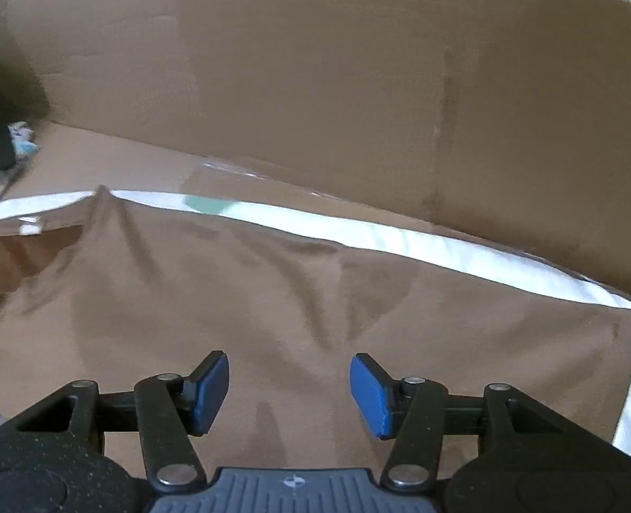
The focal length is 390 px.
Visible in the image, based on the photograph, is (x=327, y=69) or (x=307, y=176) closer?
(x=327, y=69)

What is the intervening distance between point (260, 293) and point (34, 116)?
1.588 ft

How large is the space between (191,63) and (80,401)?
283 mm

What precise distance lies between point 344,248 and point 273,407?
11.3cm

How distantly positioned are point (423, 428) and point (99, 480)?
0.195 feet

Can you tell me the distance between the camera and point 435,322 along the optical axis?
22.8cm

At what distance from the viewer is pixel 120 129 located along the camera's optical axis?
1.272 ft

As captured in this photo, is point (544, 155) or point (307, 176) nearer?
point (544, 155)

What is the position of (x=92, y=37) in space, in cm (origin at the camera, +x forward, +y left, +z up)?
(29.0, 21.2, 21.4)

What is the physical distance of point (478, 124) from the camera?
20.3 cm

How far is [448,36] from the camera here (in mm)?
175

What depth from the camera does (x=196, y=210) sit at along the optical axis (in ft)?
0.95

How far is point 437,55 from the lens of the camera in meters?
0.19

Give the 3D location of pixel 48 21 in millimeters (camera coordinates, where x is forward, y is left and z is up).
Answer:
(286, 276, 251)

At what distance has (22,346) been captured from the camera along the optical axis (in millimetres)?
224

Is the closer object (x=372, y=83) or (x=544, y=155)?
(x=544, y=155)

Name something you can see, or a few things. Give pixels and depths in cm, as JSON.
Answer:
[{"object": "brown T-shirt", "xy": [216, 311], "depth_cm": 24.0}, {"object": "white sheet", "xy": [512, 263], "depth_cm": 24.7}, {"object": "cardboard box", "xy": [301, 68], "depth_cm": 24.0}]

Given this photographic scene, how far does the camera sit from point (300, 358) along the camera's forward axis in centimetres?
22.1
